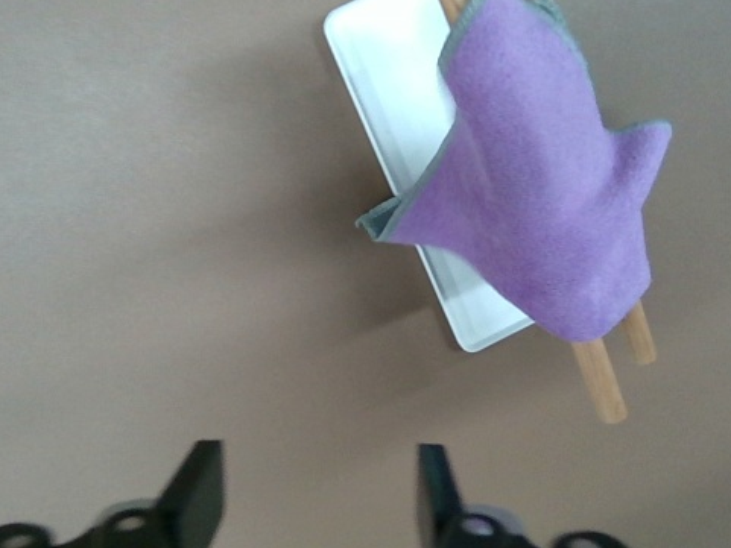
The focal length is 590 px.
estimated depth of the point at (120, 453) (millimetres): 372
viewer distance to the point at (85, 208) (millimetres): 329
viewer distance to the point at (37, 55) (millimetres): 304
